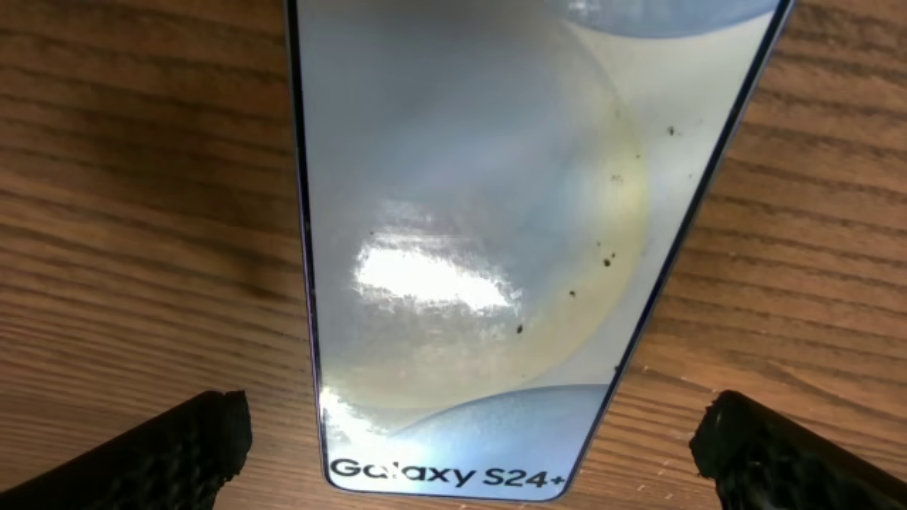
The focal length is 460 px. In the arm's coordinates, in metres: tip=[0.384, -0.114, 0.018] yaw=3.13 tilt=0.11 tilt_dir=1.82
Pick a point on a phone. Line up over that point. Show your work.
Phone: at (517, 122)
Where the gripper would land: (448, 359)
Gap right in the image ≈ 0.011 m
Gap up in the image ≈ 0.057 m
Image right, in the arm's axes = (cos(yaw), sin(yaw)) = (cos(3.13), sin(3.13)) = (-1.000, 0.012)
Image up, in the arm's axes = (-sin(yaw), cos(yaw)) = (-0.012, -1.000)
Move = gap right * image right + gap up * image up = 0.011 * (-1.000, 0.012) + 0.057 * (-0.012, -1.000) = (-0.012, -0.057) m
Target = tip + move = (0.384, -0.114) + (-0.012, -0.057) = (0.372, -0.171) m
Length of the move = sqrt((-0.012)^2 + (-0.057)^2) = 0.058 m
Lined up before moving (within 0.02 m)? 0.058 >= 0.02, so no
